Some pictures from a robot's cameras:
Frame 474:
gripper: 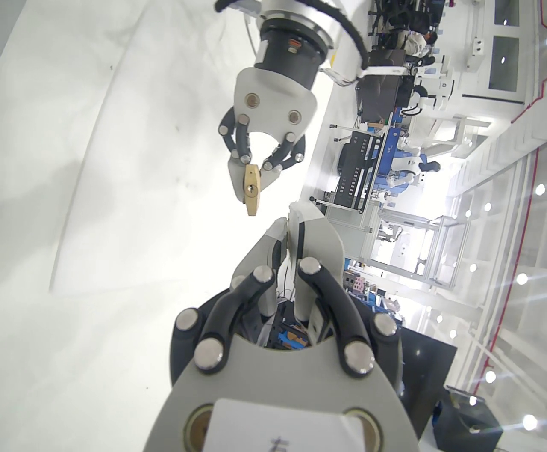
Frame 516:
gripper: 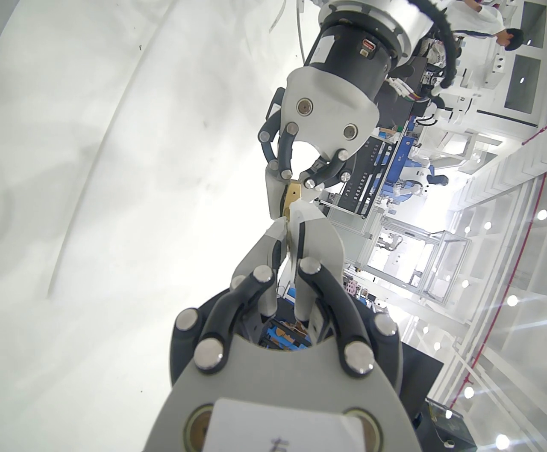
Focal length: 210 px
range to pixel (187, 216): 24.4 cm
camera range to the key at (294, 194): 16.5 cm
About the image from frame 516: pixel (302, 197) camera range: 17.9 cm
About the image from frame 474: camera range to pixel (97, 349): 21.9 cm
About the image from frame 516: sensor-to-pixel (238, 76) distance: 23.1 cm
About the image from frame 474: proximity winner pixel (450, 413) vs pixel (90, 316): Pixel (90, 316)
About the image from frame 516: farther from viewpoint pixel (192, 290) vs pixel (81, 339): Pixel (192, 290)
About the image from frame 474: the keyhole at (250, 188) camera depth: 19.5 cm
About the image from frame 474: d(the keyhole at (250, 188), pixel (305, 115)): 8.2 cm
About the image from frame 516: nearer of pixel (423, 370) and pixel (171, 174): Pixel (171, 174)
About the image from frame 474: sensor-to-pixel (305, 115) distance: 18.1 cm
